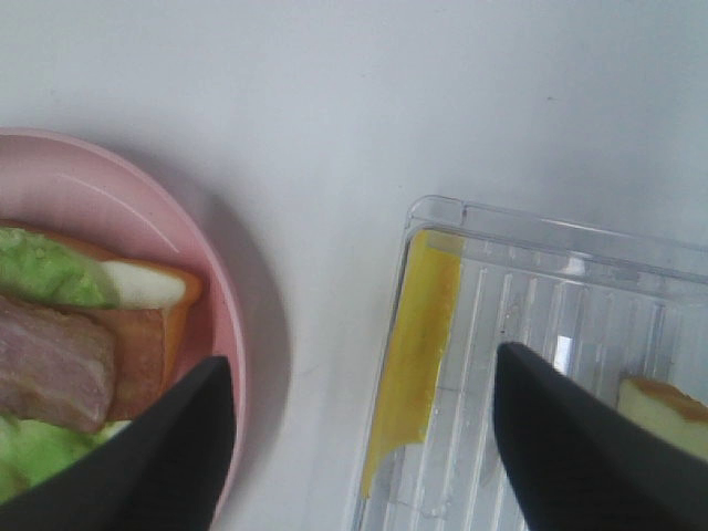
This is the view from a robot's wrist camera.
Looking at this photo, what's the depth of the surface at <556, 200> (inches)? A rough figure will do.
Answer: ~10 in
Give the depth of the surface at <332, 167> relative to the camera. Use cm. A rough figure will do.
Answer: ~25 cm
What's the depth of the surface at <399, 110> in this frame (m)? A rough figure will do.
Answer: ~0.25 m
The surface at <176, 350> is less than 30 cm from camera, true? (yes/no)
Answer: Yes
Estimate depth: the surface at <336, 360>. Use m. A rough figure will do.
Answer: ~0.24 m
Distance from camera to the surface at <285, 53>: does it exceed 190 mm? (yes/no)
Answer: Yes
